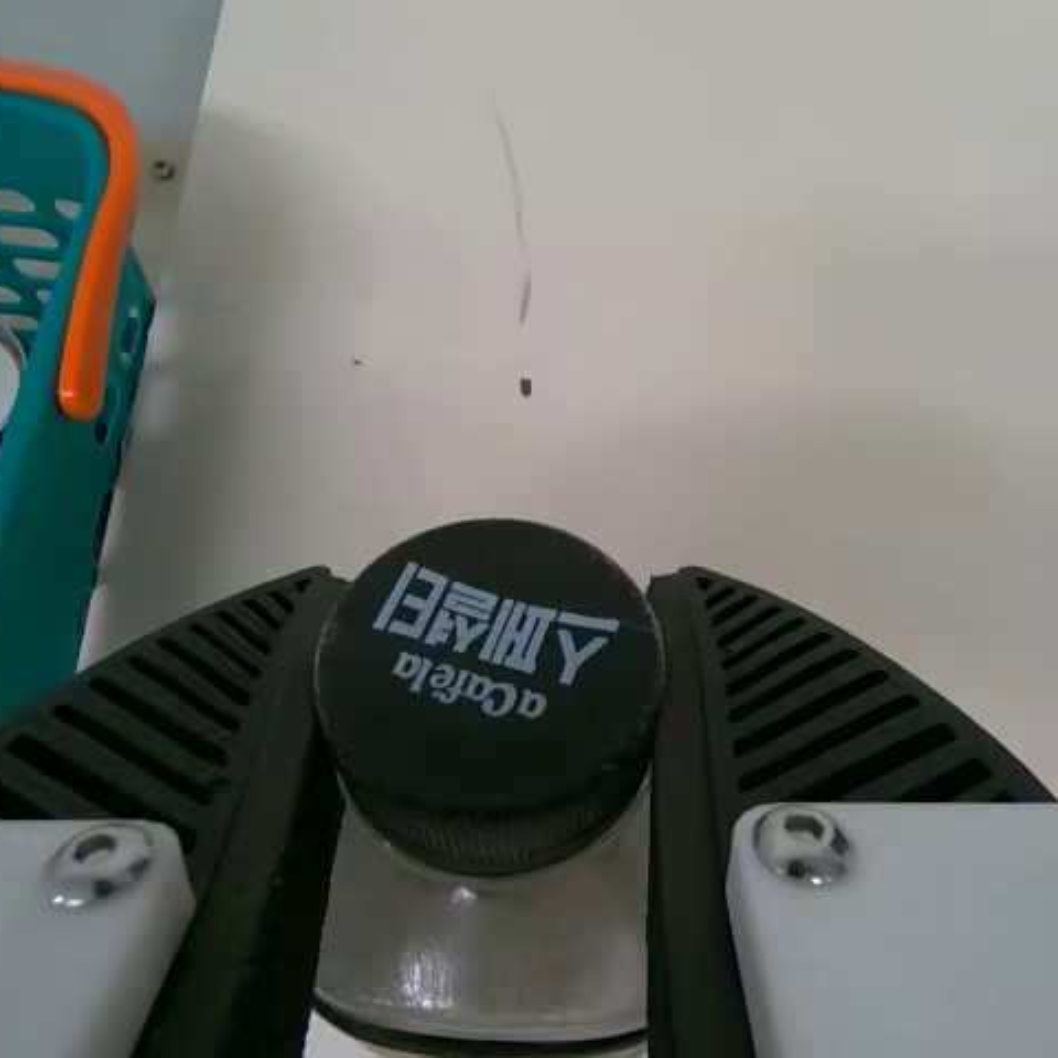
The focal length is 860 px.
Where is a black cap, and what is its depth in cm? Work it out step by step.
Pixel: (490, 662)
Edges: (490, 521), (490, 873)
Apparent size = 873 - 521 = 352 px
Physical size: about 4.1 cm
Distance from the camera = focal length * physical size / apparent size = 860 * 4.1 / 352 = 10.0 cm
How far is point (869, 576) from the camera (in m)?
0.280
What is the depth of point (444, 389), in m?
0.294
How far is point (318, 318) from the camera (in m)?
0.300
